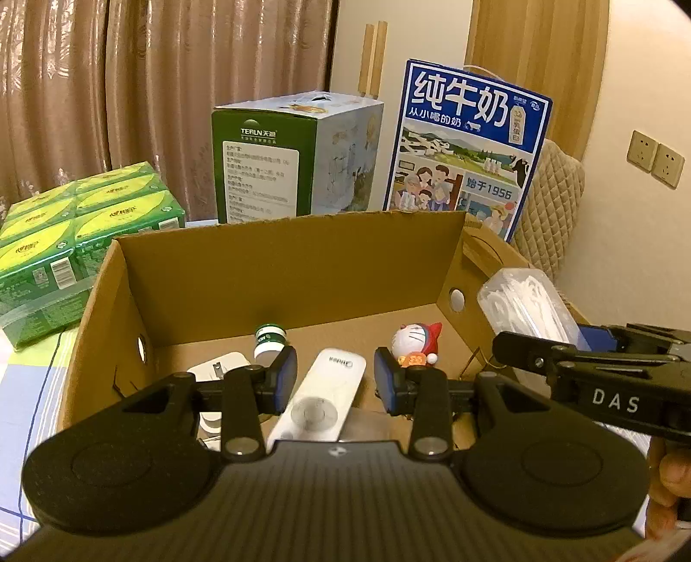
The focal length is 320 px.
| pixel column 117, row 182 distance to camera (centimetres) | 37.1 |
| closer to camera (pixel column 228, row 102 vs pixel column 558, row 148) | pixel column 558, row 148 |
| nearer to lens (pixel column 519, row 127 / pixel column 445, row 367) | pixel column 445, row 367 |
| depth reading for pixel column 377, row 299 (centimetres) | 34.6 |
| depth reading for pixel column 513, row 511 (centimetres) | 3.8 |
